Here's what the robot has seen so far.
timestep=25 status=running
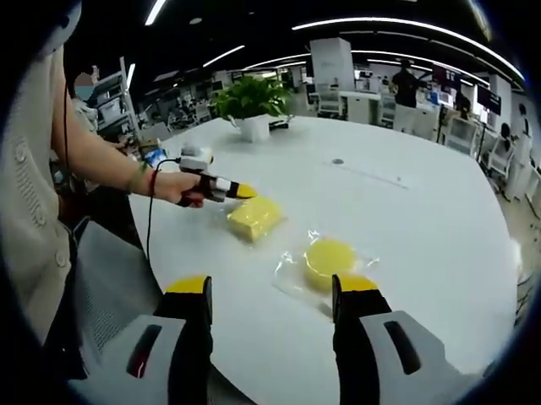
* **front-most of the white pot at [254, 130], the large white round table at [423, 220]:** The large white round table.
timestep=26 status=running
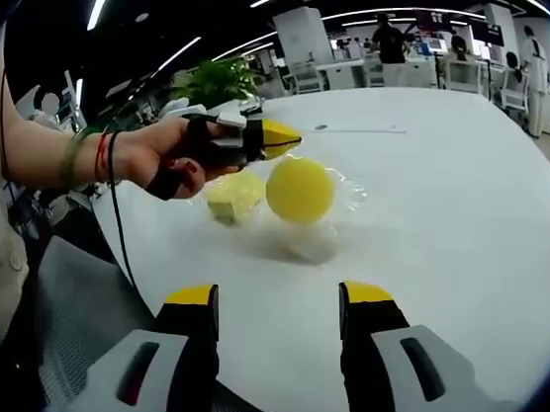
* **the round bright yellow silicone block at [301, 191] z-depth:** 0.225 meters.
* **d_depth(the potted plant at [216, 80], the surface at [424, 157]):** 0.364 meters.
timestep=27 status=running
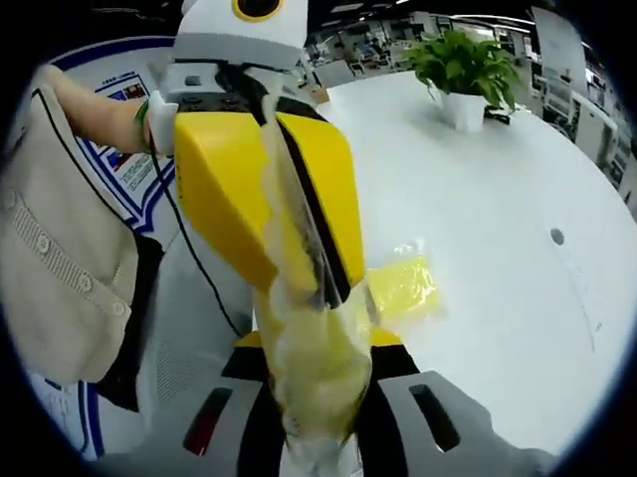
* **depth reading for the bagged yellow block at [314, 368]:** 0.055 meters.
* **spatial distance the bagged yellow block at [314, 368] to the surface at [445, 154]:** 0.560 meters.
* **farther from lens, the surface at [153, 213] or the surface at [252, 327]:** The surface at [153, 213].
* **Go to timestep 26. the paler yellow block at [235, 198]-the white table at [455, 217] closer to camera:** The white table.
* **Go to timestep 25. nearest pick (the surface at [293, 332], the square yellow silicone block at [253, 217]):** The surface at [293, 332].
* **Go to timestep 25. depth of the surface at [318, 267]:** 0.238 meters.
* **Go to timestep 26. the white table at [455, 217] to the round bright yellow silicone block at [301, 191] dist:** 0.220 meters.
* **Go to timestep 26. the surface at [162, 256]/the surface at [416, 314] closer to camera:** The surface at [416, 314].
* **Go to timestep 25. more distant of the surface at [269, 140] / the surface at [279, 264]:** The surface at [269, 140].
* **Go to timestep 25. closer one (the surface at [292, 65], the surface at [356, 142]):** The surface at [356, 142].
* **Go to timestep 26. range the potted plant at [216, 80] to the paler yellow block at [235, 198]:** 0.613 meters.
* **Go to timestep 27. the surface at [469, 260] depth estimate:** 0.267 meters.
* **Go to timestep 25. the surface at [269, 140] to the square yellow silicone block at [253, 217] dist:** 0.579 meters.
